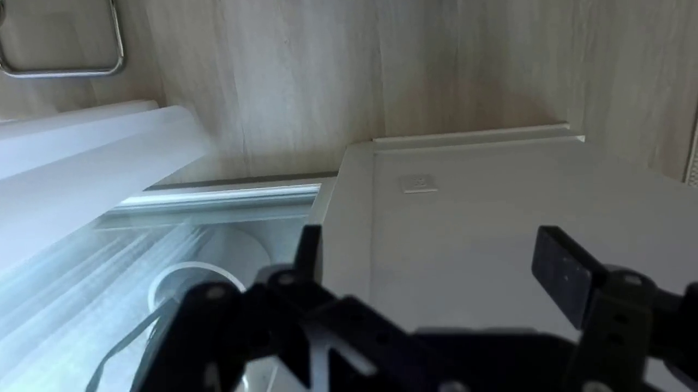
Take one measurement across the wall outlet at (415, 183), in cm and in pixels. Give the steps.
Actual size ≈ 7.2 cm
Edges: (400, 184), (434, 182)
Size in the image = √((434 − 400)² + (184 − 182)²) = 34 px
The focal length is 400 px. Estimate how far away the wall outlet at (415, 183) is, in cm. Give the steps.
Distance = focal length × actual size / size in the image = 400 × 7.2 / 34 = 84.7 cm
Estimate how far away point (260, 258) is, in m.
1.378
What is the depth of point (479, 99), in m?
1.196
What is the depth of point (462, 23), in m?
1.133
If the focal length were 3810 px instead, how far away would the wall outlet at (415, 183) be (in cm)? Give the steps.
Distance = focal length × actual size / size in the image = 3810 × 7.2 / 34 = 806.8 cm
